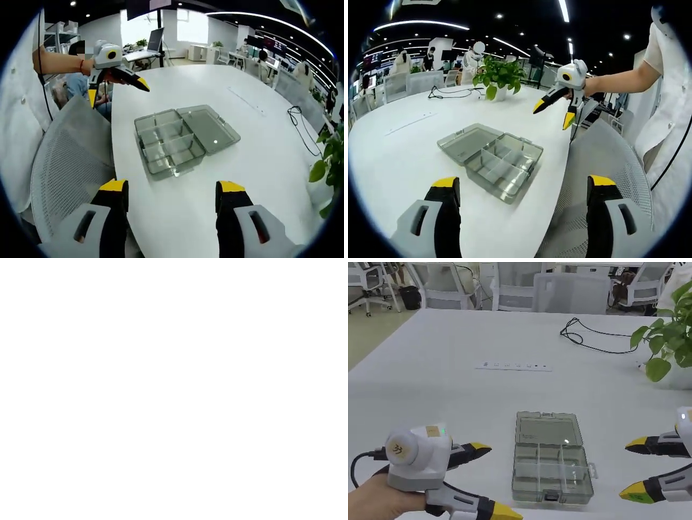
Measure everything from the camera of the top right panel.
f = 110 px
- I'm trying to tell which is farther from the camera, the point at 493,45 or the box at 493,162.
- The point at 493,45 is further away.
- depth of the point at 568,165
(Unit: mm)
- Looks like 315 millimeters.
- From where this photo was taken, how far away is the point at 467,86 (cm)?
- Estimated at 105.0 centimeters.
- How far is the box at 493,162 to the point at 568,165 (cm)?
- That's roughly 22.7 centimeters.
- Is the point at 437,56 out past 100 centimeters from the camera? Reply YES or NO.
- YES
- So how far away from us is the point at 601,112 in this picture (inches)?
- About 95.6 inches.
